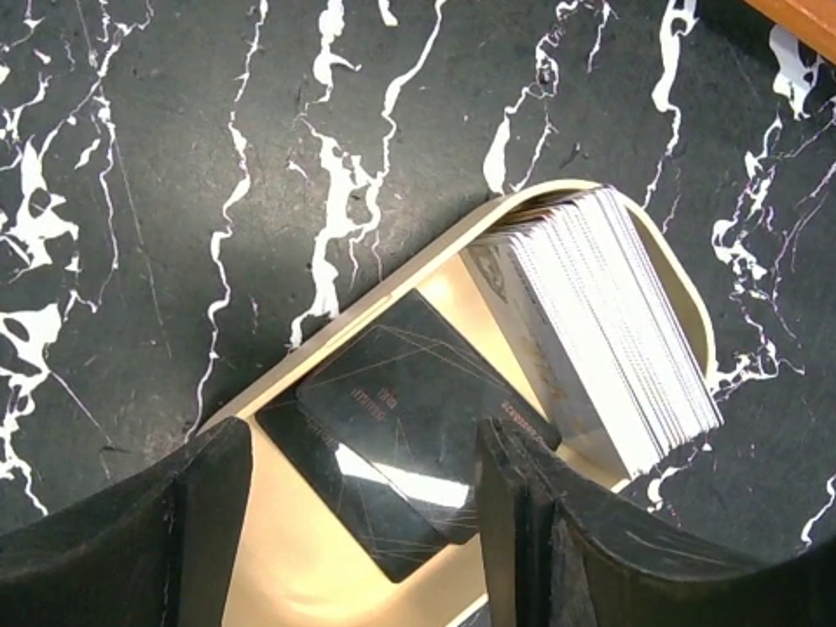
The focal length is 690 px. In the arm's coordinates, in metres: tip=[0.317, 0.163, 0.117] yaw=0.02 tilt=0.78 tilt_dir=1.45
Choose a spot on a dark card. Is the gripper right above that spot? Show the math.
Dark card: pixel (407, 390)
Where the gripper would land: (332, 372)
Offset right in the picture ≈ 0.027 m
Offset up in the picture ≈ -0.008 m
Picture right, in the arm's axes = (cos(yaw), sin(yaw)) = (cos(0.02), sin(0.02)) = (1.000, 0.020)
Picture up, in the arm's axes = (-sin(yaw), cos(yaw)) = (-0.020, 1.000)
Move = offset right × picture right + offset up × picture up = 0.027 × (1.000, 0.020) + (-0.008) × (-0.020, 1.000) = (0.027, -0.007) m
Goal = tip + move = (0.317, 0.163) + (0.027, -0.007) = (0.344, 0.156) m
Length of the move = √(0.027² + (-0.007)²) = 0.028 m
Lined up (within 0.02 m)? 0.028 ≥ 0.02, so no
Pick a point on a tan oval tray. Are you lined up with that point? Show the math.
Tan oval tray: pixel (315, 617)
Where the gripper would land: (332, 372)
Offset right in the picture ≈ -0.007 m
Offset up in the picture ≈ -0.092 m
Picture right, in the arm's axes = (cos(yaw), sin(yaw)) = (cos(0.02), sin(0.02)) = (1.000, 0.020)
Picture up, in the arm's axes = (-sin(yaw), cos(yaw)) = (-0.020, 1.000)
Move = offset right × picture right + offset up × picture up = -0.007 × (1.000, 0.020) + (-0.092) × (-0.020, 1.000) = (-0.005, -0.092) m
Goal = tip + move = (0.317, 0.163) + (-0.005, -0.092) = (0.312, 0.071) m
Length of the move = √((-0.005)² + (-0.092)²) = 0.092 m
Lined up (within 0.02 m)? 0.092 ≥ 0.02, so no
